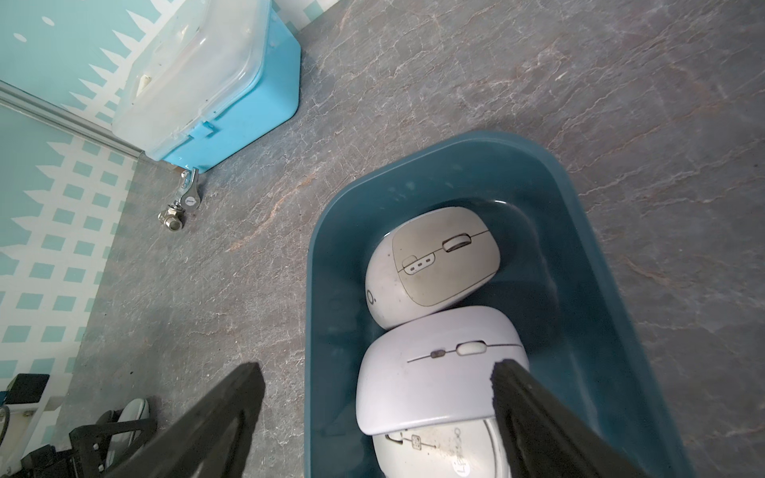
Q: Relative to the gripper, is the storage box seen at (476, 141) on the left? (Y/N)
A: N
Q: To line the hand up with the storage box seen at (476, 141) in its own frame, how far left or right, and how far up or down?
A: 0.056m right and 0.062m up
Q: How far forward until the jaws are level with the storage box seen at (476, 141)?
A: 0.097m
